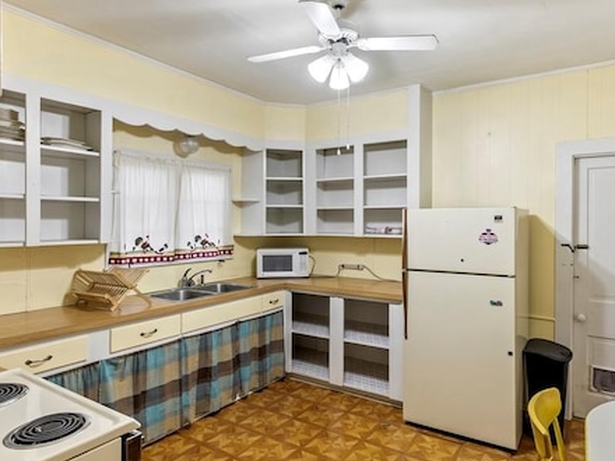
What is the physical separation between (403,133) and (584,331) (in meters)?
2.03

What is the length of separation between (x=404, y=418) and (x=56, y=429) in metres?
2.32

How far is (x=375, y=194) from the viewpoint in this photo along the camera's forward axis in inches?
152

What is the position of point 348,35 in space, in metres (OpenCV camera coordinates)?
(0.21, -0.98, 2.05)

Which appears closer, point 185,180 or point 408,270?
point 408,270

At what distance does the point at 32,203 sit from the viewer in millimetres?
2486

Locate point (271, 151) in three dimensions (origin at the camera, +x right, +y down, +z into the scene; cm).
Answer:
(-34, -80, 426)

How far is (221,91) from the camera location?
3.59 metres

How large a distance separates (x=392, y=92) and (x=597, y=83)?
1535 mm

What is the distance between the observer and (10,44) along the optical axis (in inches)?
93.8

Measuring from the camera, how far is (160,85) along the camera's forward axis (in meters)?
3.14

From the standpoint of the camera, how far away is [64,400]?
1.43 m

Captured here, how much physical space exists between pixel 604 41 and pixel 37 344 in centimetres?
358

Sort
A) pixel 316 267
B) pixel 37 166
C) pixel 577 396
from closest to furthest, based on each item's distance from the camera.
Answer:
pixel 37 166 → pixel 577 396 → pixel 316 267

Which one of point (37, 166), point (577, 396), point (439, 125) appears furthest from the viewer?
point (439, 125)

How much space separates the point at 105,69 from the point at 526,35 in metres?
2.64

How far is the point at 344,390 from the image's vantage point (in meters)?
3.50

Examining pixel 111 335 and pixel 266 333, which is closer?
pixel 111 335

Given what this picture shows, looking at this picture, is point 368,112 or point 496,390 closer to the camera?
point 496,390

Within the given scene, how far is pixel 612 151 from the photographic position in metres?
2.67

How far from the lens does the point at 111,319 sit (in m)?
2.53

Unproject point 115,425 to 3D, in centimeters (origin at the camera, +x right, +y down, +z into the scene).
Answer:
(-52, 54, 126)

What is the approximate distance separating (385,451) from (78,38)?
10.3 feet
